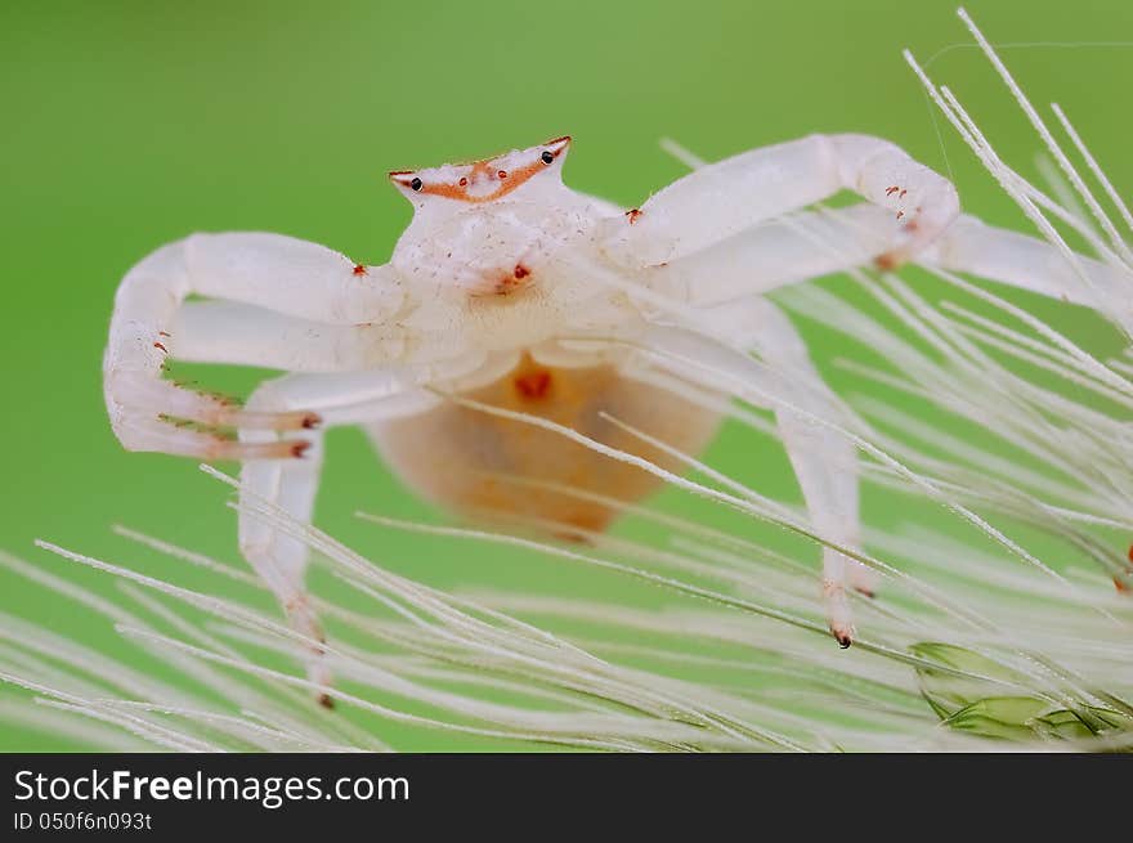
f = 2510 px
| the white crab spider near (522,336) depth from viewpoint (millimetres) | 46 |
